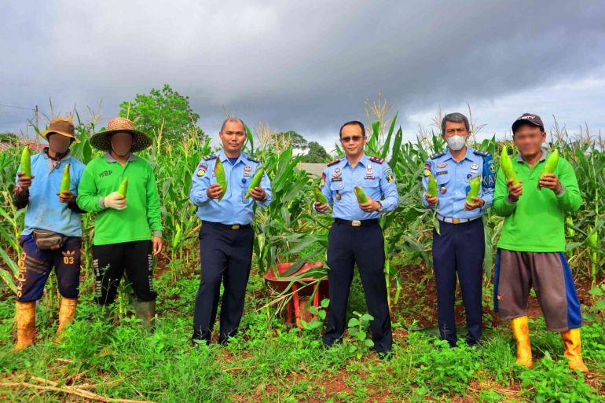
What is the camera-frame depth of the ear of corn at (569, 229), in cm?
482.0
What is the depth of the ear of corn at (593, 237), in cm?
453.5
